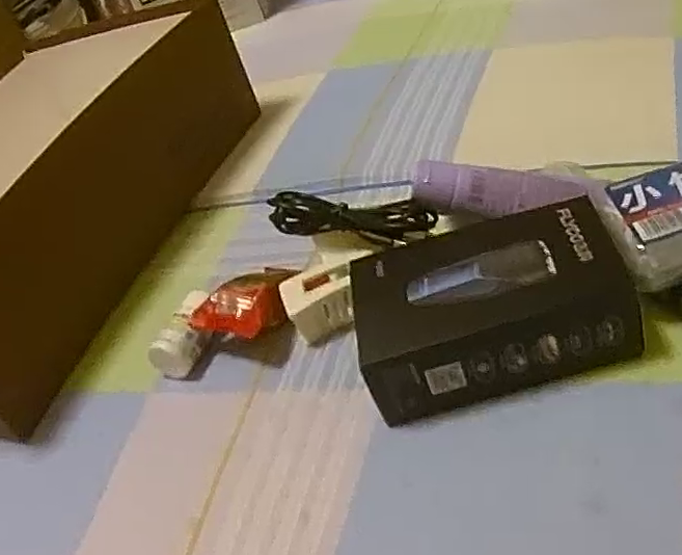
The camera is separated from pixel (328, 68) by 676 mm.
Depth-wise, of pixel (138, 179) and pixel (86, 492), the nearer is pixel (86, 492).
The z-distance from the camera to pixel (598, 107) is 514 mm.
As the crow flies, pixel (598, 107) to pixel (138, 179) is 315 mm.
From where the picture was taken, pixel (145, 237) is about 527 mm away.
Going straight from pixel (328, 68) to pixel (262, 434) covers 387 mm.
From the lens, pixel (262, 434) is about 397 mm away.
